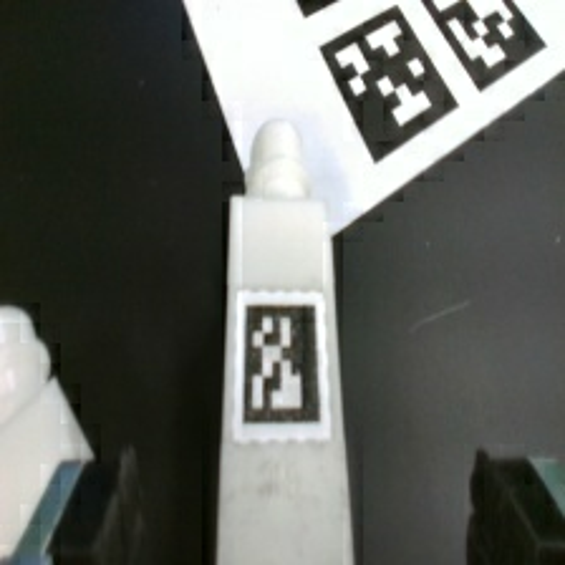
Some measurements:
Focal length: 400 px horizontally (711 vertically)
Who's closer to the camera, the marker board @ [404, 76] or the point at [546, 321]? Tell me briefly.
The point at [546, 321].

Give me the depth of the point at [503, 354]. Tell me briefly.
Roughly 14.4 cm from the viewpoint.

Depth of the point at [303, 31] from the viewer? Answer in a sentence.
Its depth is about 19.6 cm.

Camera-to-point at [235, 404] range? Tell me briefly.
Somewhere near 10.1 cm.

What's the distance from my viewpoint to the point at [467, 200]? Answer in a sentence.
I'd estimate 16.6 cm.

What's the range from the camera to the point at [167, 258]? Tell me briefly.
About 15.0 cm.

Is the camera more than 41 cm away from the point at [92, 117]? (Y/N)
N

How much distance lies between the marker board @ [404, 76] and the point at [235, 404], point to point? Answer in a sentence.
I'd say 13.3 cm.

